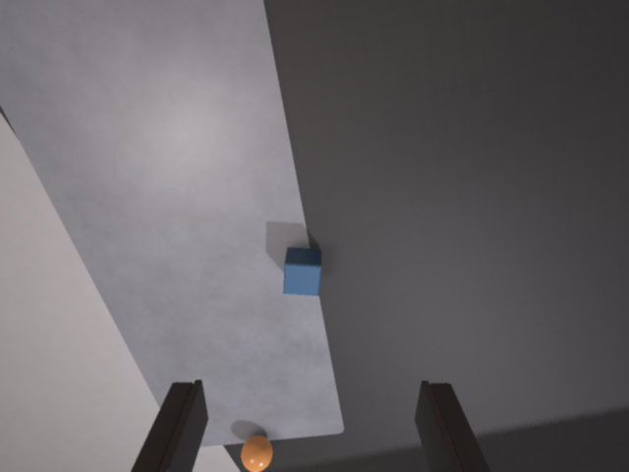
Please tell me the depth of the block at (302,271) as seen from the camera. Report lengths in inches.

12.9

Please tell me the depth of the ball at (257,453) as seen from the camera. Report lengths in inches.

17.9

Please tell me the depth of the spot at pixel (99,397) as seen from the camera. Report lengths in inches.

70.4

